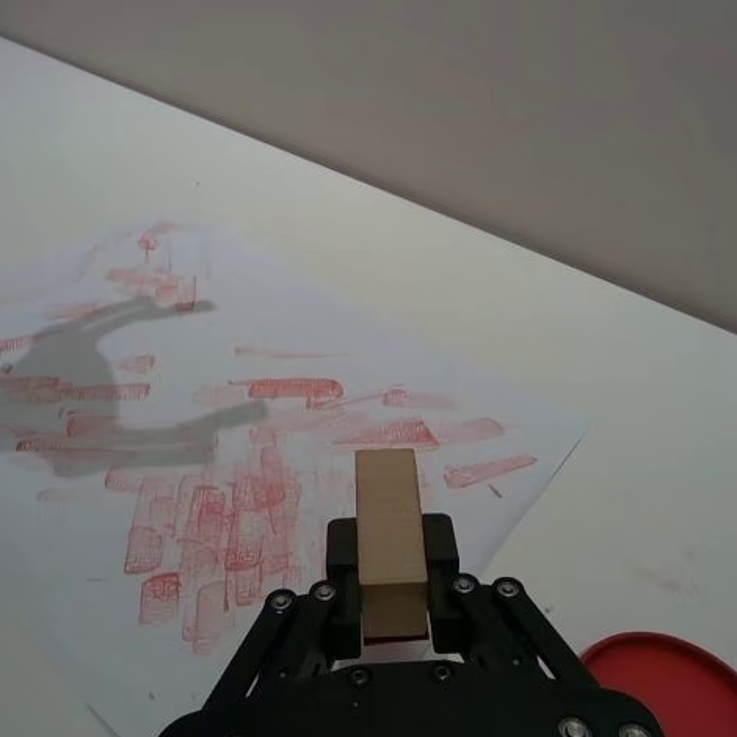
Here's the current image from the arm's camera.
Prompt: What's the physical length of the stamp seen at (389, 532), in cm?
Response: It comes to about 5.0 centimetres.

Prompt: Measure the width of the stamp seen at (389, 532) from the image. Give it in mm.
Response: It's about 17 millimetres across.

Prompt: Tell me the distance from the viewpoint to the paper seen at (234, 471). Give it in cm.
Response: 24.7 centimetres from the camera.

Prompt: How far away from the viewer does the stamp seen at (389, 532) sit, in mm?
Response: 158 millimetres, roughly.

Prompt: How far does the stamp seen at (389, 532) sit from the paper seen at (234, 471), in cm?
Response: That's roughly 10.7 centimetres.

